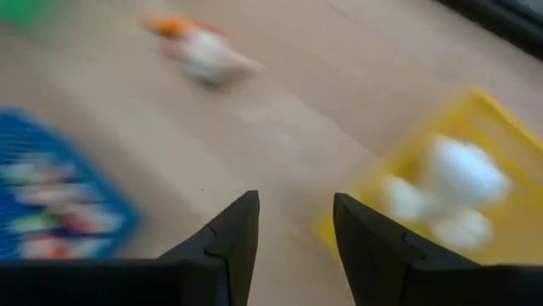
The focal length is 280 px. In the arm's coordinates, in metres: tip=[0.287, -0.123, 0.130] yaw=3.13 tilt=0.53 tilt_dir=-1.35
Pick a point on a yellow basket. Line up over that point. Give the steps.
Yellow basket: at (478, 122)
Going straight down, the gripper lands at: (306, 200)
Gap right in the image ≈ 0.143 m
Gap up in the image ≈ 0.064 m
Image right, in the arm's axes = (cos(yaw), sin(yaw)) = (cos(3.13), sin(3.13)) = (-1.000, 0.012)
Image up, in the arm's axes = (-sin(yaw), cos(yaw)) = (-0.012, -1.000)
Move = gap right · image right + gap up · image up = 0.143 · (-1.000, 0.012) + 0.064 · (-0.012, -1.000) = (-0.144, -0.062) m
Target = tip + move = (0.287, -0.123) + (-0.144, -0.062) = (0.143, -0.185) m
Length of the move = √((-0.144)² + (-0.062)²) = 0.157 m
Lined up already (within 0.02 m)? 0.157 ≥ 0.02, so no
